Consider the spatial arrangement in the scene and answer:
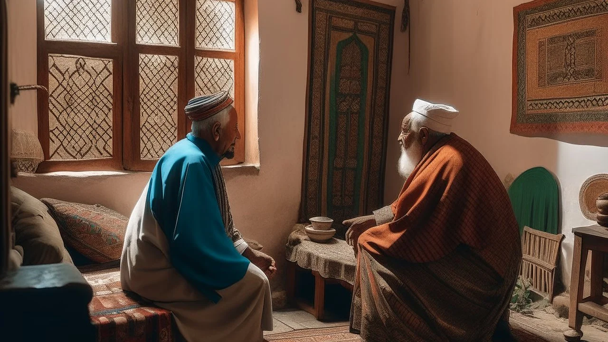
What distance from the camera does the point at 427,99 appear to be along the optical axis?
4.96 metres

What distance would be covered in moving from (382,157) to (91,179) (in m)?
2.64

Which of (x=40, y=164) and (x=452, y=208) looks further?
(x=40, y=164)

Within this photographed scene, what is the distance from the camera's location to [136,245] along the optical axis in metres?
2.42

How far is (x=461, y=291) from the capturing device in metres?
2.85

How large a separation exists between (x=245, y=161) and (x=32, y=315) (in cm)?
349

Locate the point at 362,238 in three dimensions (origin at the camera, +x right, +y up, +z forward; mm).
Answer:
(340, -390, 3125)

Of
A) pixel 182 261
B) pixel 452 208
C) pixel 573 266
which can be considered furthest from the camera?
pixel 573 266

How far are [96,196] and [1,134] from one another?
2913 mm

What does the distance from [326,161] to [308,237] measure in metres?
0.76

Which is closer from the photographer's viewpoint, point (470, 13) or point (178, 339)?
point (178, 339)

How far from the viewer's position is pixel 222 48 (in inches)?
173

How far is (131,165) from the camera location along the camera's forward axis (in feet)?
13.2

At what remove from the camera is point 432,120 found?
3.14m

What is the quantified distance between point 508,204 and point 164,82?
8.62 feet

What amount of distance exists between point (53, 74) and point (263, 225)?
1.96m

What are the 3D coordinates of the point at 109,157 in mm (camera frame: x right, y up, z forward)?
(-1429, 96, 3967)

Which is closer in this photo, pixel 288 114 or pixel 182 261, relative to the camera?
pixel 182 261

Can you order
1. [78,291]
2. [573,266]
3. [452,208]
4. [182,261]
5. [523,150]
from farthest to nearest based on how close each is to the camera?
[523,150] > [573,266] > [452,208] > [182,261] > [78,291]

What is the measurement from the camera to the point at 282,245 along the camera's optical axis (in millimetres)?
4645

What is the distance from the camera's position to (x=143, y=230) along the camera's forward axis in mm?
2395

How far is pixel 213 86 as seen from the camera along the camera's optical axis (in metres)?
4.36

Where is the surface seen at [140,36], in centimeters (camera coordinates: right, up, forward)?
(-122, 100, 401)
